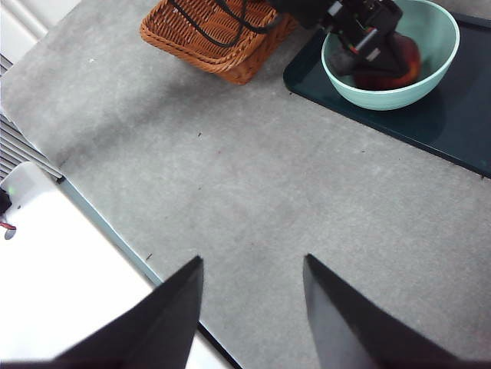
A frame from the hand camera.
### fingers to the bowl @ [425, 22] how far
around 33.1 cm

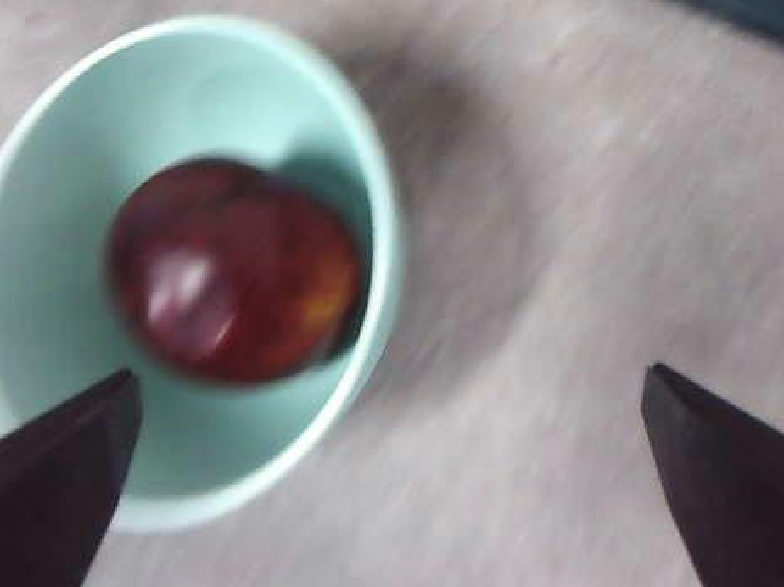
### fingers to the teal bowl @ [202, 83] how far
around 12.7 cm

